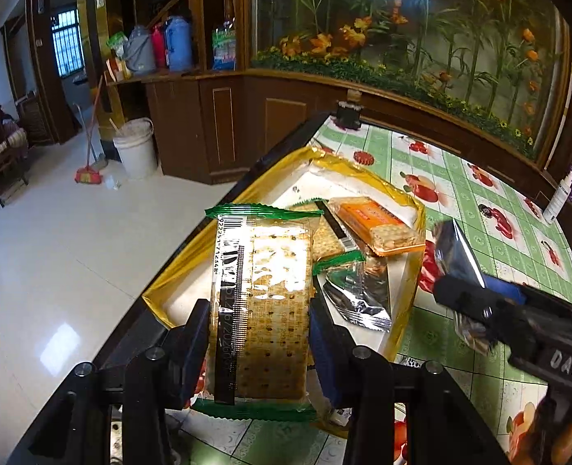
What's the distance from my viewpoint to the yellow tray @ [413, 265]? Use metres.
0.236 m.
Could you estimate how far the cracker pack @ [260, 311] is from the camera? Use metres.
0.099 m.
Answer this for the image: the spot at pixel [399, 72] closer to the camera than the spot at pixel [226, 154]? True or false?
True.
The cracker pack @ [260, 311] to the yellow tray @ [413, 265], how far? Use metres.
0.198 m.
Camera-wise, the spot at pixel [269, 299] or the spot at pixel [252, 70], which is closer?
The spot at pixel [269, 299].
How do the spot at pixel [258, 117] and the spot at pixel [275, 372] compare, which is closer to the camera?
The spot at pixel [275, 372].
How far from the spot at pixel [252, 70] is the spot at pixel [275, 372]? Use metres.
1.387 m.
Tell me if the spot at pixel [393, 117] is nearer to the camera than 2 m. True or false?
True.
